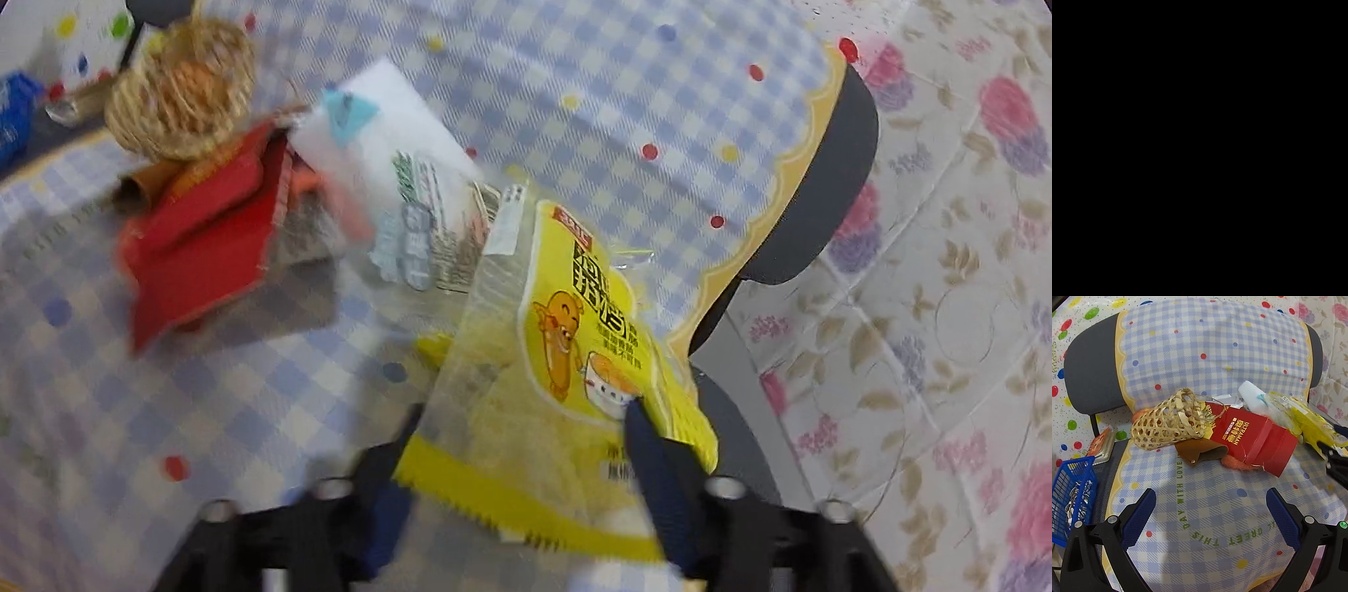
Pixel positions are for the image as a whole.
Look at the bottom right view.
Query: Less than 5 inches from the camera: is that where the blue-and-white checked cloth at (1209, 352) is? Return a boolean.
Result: False
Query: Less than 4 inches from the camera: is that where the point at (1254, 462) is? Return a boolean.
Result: False
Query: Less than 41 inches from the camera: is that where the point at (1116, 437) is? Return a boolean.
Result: True
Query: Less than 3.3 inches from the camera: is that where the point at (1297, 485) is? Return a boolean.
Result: False
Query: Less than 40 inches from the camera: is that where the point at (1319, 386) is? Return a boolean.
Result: True
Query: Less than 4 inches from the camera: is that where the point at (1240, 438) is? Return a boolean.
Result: False
